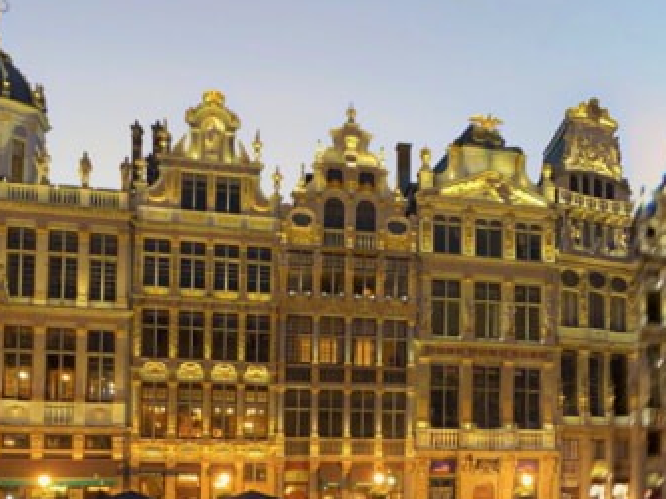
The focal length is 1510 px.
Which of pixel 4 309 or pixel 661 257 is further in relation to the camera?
pixel 661 257

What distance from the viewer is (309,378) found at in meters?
48.2

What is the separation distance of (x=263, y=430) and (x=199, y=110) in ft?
33.7

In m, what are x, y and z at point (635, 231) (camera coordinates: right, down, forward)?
(10.87, -0.66, 55.38)

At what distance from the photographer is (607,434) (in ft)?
175

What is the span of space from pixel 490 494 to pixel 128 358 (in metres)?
13.1

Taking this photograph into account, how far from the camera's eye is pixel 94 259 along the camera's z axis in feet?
150

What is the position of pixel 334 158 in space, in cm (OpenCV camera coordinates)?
(5, -298, 4920)

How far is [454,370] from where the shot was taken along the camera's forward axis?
166 feet

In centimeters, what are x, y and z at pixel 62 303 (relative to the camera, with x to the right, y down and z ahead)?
(-812, 162, 4503)

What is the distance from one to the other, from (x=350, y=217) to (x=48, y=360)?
1098cm

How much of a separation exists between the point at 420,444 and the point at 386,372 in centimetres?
260

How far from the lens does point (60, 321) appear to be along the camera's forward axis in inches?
1773

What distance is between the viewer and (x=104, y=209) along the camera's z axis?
4575 cm

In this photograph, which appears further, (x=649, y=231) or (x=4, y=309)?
(x=649, y=231)

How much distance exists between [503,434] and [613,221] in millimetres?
9406

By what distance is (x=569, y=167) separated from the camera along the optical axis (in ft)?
177

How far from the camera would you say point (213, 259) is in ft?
156

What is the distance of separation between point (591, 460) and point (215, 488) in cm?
1394

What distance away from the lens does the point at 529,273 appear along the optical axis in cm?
5185
